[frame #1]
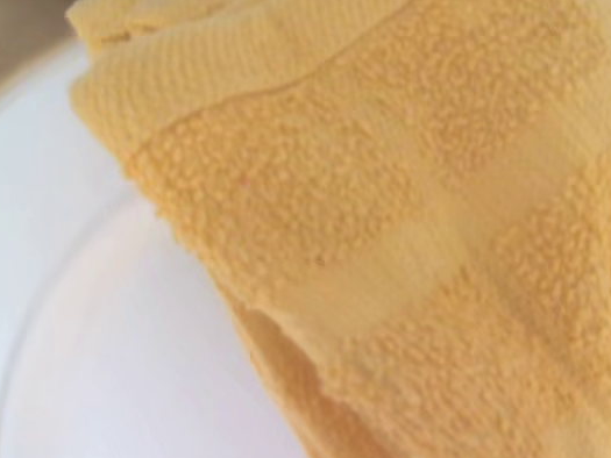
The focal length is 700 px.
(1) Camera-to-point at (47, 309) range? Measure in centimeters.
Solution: 19 centimeters
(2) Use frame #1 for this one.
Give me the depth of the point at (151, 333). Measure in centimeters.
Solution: 19 centimeters
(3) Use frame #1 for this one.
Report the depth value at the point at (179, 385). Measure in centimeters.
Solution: 19 centimeters
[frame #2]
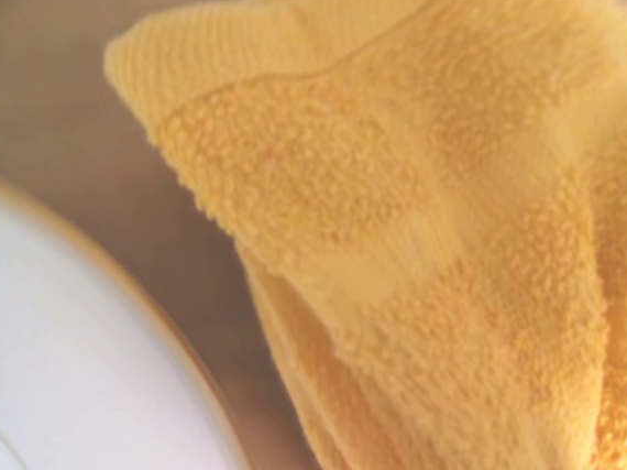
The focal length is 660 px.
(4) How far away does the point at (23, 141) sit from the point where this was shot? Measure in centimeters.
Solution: 17 centimeters
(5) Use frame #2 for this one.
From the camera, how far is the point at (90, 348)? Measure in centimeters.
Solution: 15 centimeters
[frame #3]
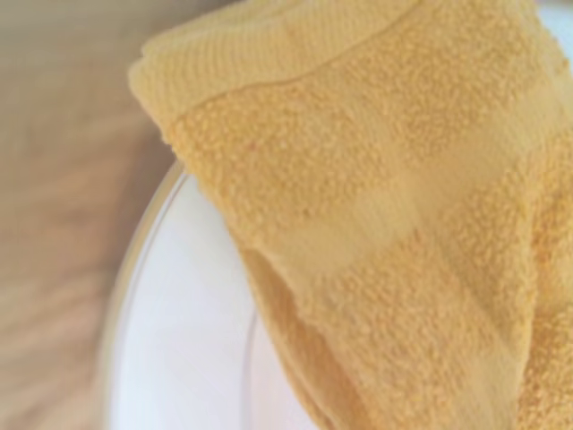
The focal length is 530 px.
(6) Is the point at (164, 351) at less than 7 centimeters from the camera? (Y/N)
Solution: N
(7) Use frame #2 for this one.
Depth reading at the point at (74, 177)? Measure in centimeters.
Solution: 17 centimeters
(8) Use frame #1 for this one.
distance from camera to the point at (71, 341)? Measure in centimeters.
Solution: 19 centimeters
